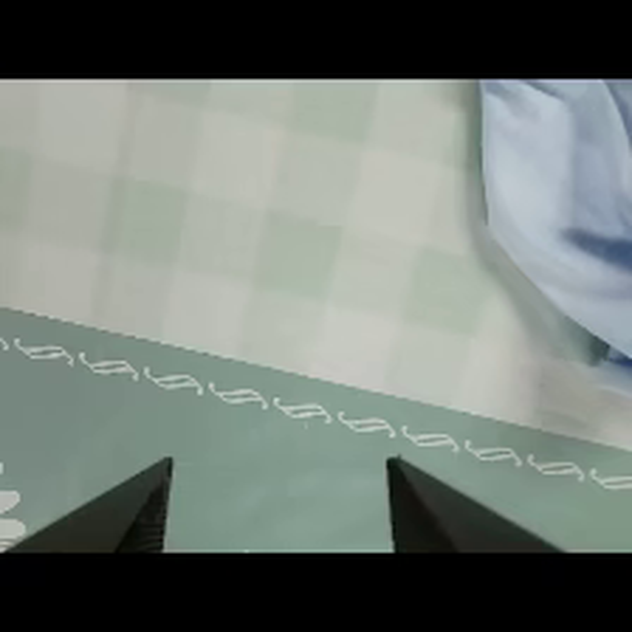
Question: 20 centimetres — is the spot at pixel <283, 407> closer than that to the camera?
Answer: No

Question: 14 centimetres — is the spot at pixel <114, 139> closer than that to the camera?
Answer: No

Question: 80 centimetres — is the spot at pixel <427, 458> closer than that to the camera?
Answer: Yes

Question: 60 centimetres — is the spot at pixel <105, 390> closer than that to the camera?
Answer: Yes

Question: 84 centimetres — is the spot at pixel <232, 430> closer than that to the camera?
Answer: Yes

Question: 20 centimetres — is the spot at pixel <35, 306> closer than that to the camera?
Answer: No

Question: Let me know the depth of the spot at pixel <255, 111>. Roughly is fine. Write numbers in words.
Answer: Thirty-two centimetres

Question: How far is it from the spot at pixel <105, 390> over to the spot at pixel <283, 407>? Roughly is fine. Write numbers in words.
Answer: Ten centimetres

